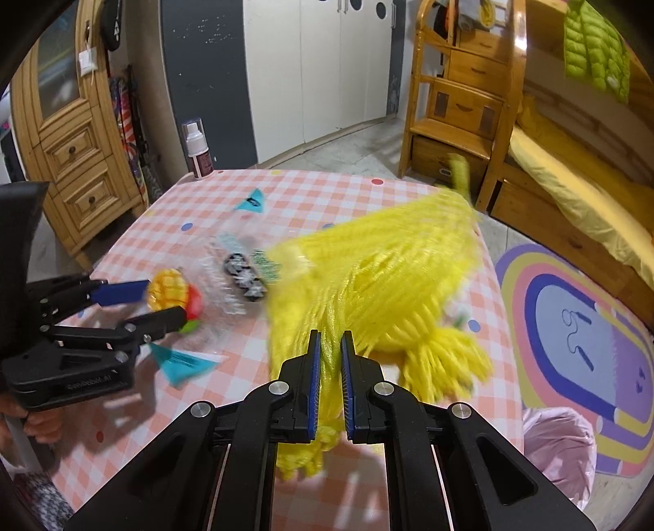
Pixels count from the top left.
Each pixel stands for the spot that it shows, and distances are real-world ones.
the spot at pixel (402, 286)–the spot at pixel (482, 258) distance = 147 mm
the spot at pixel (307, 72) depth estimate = 1054 mm
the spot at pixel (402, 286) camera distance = 138 mm
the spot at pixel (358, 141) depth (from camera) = 1569 mm
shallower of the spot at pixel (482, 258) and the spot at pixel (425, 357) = the spot at pixel (425, 357)
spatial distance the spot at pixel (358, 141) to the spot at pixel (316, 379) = 1789 mm
